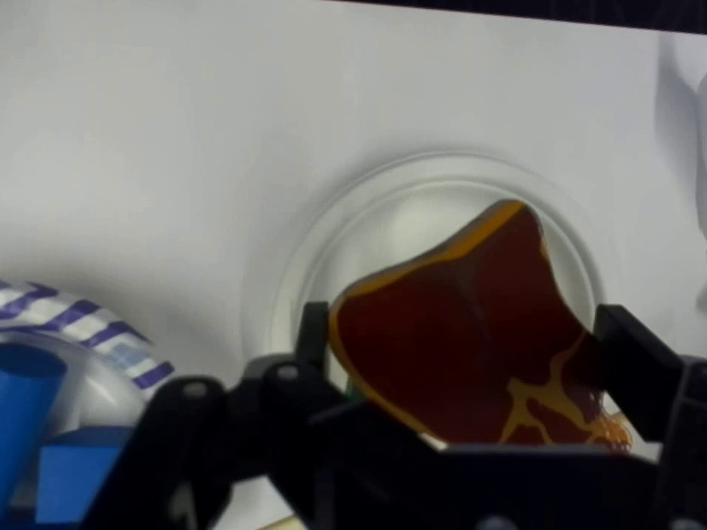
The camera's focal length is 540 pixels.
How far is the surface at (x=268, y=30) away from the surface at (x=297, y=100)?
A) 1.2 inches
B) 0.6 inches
A

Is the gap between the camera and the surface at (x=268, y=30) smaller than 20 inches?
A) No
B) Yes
B

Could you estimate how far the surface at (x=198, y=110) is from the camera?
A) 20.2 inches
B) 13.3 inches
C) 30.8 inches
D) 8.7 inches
D

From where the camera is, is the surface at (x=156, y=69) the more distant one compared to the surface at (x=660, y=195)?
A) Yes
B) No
B

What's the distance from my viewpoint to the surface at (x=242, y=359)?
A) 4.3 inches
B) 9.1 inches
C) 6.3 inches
B

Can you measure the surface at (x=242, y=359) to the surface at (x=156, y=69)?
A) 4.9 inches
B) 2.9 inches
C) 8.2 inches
A

